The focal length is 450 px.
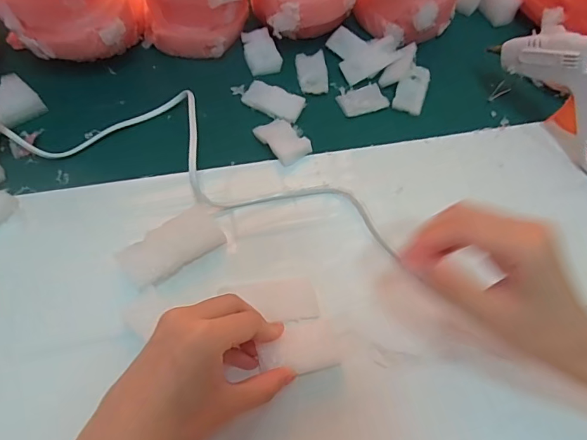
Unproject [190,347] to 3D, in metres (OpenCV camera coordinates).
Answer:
(-0.052, 0.064, 0.226)

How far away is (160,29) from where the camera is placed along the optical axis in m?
0.423

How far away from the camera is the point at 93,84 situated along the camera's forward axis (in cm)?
41.6

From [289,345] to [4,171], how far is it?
0.265m

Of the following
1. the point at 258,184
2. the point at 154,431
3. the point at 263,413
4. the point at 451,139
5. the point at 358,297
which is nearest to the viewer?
the point at 154,431

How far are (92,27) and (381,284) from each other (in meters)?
0.320

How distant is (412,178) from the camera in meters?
0.375

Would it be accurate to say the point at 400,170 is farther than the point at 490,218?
Yes

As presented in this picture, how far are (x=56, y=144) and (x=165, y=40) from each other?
0.143m

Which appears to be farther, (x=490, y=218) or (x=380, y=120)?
(x=380, y=120)

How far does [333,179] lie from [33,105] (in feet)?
0.877

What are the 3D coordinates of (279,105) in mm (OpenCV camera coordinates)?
(-12, -104, 408)

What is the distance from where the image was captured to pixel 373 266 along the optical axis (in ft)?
1.074

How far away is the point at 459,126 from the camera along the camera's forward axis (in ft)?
1.372

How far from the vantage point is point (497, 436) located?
282 millimetres

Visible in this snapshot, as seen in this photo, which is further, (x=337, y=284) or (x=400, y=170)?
(x=400, y=170)

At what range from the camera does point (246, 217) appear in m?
0.348

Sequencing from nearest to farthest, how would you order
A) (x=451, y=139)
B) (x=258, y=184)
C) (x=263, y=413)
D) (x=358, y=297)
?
(x=263, y=413), (x=358, y=297), (x=258, y=184), (x=451, y=139)

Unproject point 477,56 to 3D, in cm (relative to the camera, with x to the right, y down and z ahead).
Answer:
(19.4, -17.2, 47.0)

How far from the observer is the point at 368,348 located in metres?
0.303

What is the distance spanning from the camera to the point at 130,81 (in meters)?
0.424

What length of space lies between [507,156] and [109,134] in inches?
13.77

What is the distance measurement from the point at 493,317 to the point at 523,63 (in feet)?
0.863
